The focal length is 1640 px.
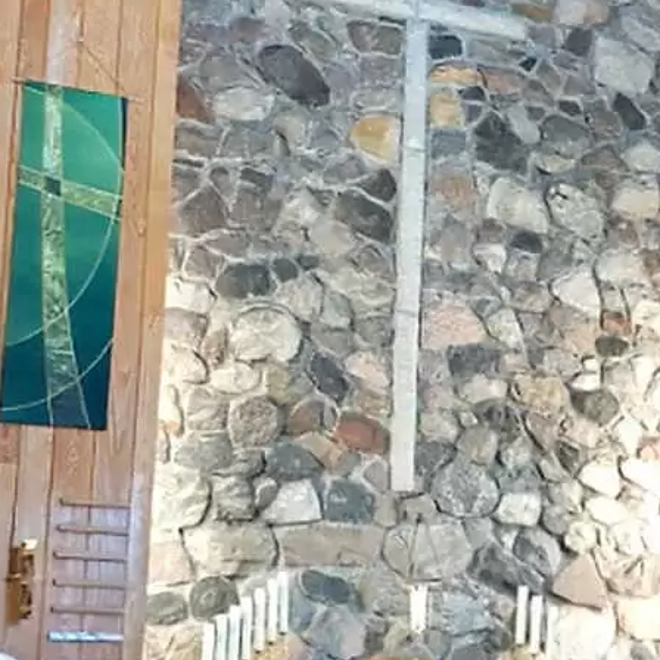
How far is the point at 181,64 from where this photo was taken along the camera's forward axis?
639cm

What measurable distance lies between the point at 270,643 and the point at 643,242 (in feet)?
8.00

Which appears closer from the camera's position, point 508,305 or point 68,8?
point 68,8

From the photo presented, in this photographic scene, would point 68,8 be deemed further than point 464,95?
No

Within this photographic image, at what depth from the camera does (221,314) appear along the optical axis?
6.21 meters

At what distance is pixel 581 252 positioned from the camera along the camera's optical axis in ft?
22.7

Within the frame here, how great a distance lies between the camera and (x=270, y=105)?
6.50 m

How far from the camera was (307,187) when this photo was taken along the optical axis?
6488 millimetres

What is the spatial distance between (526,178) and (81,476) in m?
2.50

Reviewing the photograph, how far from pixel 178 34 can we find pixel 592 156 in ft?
6.46

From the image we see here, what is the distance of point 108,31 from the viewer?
5.75 metres

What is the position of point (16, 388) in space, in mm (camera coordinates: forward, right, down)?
(5356, -1023, 191)

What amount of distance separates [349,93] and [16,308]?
1.91 meters

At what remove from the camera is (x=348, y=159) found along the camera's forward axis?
6.60 meters

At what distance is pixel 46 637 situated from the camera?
17.1ft

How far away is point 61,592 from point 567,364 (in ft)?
8.19

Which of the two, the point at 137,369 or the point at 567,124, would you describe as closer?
the point at 137,369

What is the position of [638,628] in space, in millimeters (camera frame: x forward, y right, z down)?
(6630, 1260, 1218)

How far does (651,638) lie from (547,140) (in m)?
2.13

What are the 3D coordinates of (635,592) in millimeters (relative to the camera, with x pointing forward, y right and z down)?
(6655, 1252, 1077)

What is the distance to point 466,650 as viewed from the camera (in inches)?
247
